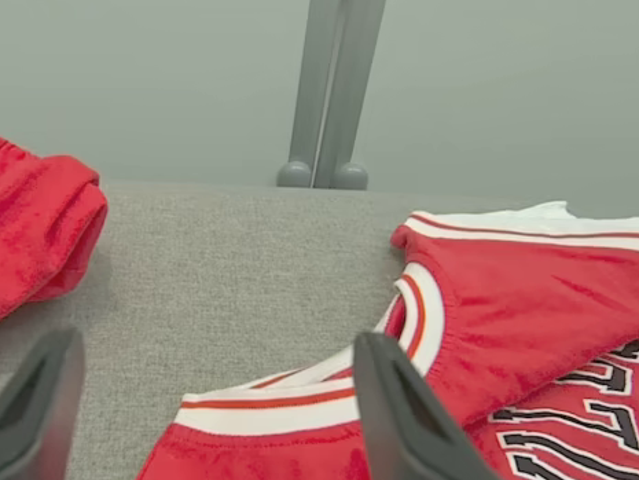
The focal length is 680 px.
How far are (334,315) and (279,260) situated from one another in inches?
2.14

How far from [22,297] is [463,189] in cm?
68.0

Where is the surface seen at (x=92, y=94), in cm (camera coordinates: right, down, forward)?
(-24.5, -16.0, 71.7)

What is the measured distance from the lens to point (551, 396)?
0.996 ft

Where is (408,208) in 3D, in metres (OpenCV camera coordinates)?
(0.057, -0.020, 0.471)

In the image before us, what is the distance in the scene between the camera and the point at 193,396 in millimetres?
263

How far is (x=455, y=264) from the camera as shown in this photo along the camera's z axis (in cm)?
33.6

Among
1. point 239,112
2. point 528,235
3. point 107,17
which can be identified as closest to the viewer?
point 528,235

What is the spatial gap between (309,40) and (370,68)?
7.4 centimetres

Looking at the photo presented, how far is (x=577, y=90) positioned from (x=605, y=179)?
0.431ft

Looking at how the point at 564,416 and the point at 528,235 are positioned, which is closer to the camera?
the point at 564,416

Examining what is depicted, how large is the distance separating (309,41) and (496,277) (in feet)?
1.573

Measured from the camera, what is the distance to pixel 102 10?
677 mm

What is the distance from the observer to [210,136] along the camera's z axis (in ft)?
2.530

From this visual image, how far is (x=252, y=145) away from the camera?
0.787 m

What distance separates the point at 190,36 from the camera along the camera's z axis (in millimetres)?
709

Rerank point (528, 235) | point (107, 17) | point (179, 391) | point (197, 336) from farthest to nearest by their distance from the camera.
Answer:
1. point (107, 17)
2. point (528, 235)
3. point (197, 336)
4. point (179, 391)

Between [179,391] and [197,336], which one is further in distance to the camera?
[197,336]

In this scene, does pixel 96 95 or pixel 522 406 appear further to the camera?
pixel 96 95

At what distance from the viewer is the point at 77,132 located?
2.407ft

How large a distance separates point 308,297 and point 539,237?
126 mm

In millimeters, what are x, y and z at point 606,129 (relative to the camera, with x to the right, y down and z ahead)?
(324, -124, 858)

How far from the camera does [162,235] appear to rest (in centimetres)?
38.3
